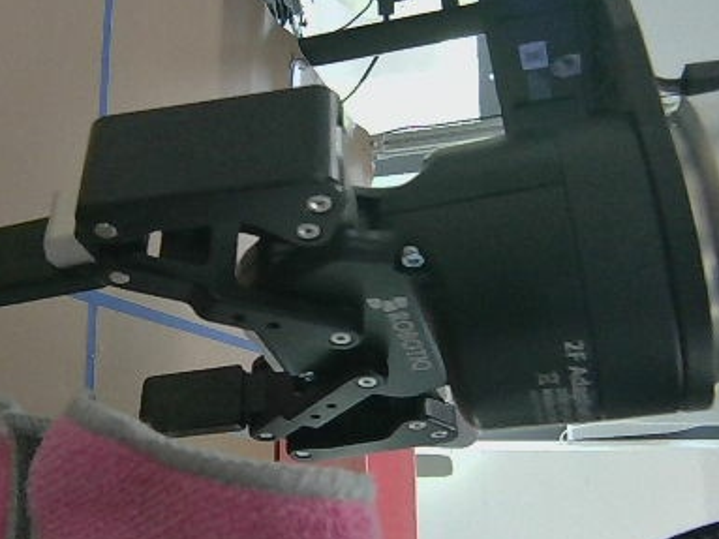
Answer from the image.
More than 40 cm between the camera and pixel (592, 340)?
no

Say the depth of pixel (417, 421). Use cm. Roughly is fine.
The camera is 24 cm from pixel (417, 421).

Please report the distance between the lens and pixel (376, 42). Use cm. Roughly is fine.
I'd say 114 cm.

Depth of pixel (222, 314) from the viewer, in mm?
About 195 mm from the camera.

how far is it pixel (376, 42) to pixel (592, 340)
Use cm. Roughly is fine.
It comes to 101 cm.

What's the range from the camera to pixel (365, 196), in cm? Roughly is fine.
About 19 cm.

